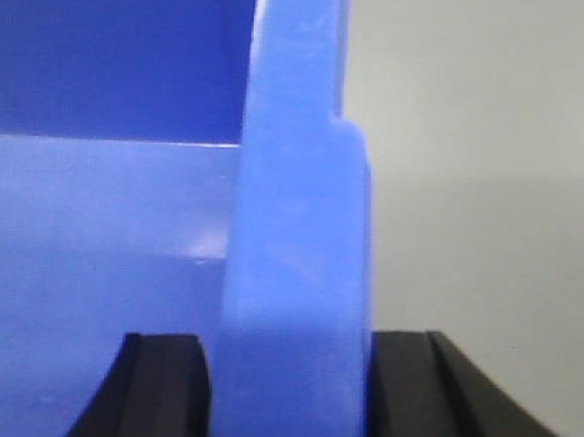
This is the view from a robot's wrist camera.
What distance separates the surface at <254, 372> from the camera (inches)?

3.8 in

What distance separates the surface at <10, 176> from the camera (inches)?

12.6 in

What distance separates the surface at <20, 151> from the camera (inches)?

12.8 in

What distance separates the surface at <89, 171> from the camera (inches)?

12.5 in

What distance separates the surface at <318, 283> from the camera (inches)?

3.9 in

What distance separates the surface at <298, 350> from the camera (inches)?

3.8 in

